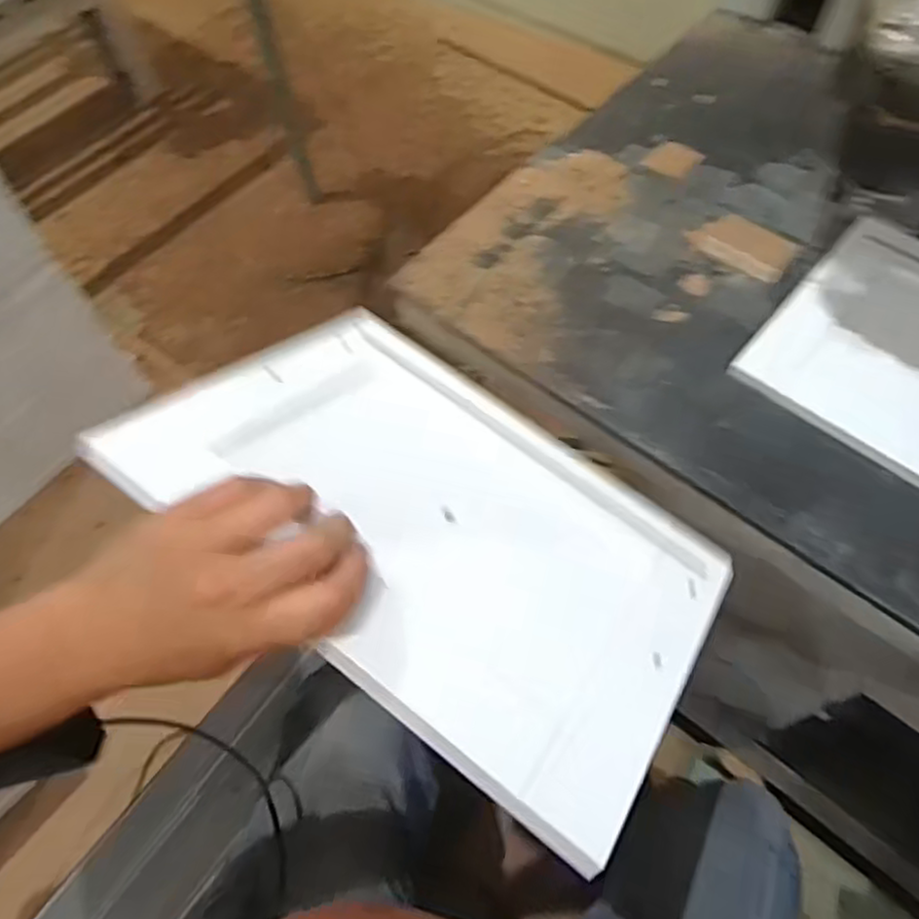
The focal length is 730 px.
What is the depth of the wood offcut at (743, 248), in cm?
63.1
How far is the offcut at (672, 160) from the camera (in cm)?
69.9
